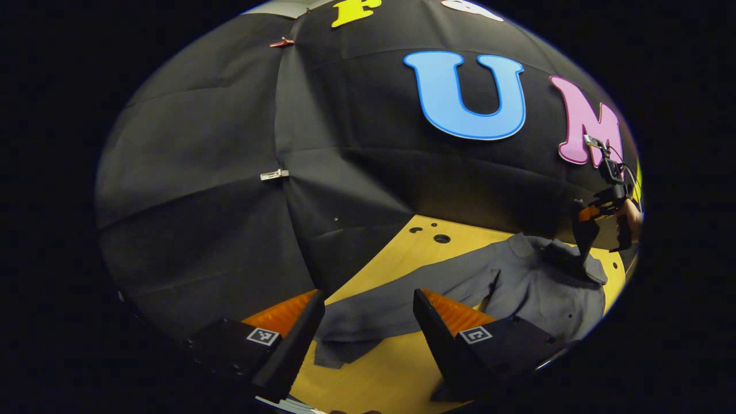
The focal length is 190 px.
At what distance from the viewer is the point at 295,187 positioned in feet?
1.981

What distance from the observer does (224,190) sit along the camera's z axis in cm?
41.9

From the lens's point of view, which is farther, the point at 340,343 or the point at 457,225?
the point at 457,225

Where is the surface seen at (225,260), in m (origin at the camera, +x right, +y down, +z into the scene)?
(-0.433, 0.168, 0.418)

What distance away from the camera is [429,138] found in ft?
1.493

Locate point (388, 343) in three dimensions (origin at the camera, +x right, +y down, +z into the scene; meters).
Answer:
(0.035, 0.250, 0.233)

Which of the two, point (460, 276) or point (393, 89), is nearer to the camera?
point (460, 276)

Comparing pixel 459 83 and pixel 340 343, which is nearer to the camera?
pixel 340 343

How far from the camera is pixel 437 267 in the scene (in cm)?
40.3

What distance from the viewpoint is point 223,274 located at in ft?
1.325

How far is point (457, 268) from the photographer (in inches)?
15.33

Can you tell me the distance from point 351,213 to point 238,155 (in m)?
0.460

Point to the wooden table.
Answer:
(397, 374)

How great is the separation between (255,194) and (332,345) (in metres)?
0.517

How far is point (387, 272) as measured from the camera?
1.410 feet

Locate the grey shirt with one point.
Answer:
(535, 287)

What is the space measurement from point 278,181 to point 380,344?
0.593m

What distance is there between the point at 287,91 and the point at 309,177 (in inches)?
15.66

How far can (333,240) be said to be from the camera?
684 mm
